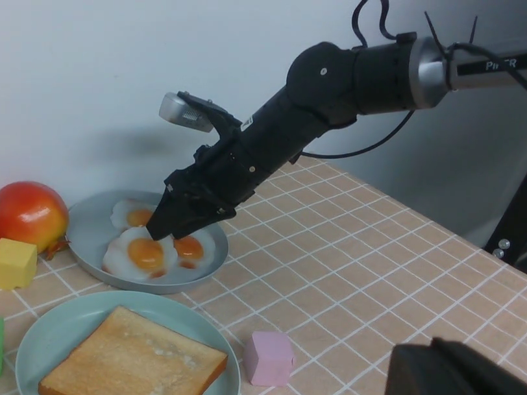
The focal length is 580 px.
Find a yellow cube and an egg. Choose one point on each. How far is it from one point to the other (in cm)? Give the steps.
Yellow cube: at (11, 263), depth ≈ 55.6 cm
Egg: at (141, 258), depth ≈ 63.2 cm
Difference across the image ≈ 11.5 cm
Depth difference = 63.2 − 55.6 = 7.6 cm
Distance = √(difference across the image² + depth difference²) = √(11.5² + 7.6²) = 13.8 cm
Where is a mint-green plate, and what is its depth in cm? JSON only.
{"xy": [69, 323], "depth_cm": 55.6}
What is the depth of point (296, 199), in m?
0.935
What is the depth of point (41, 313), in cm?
56.6
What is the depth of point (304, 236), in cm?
83.4
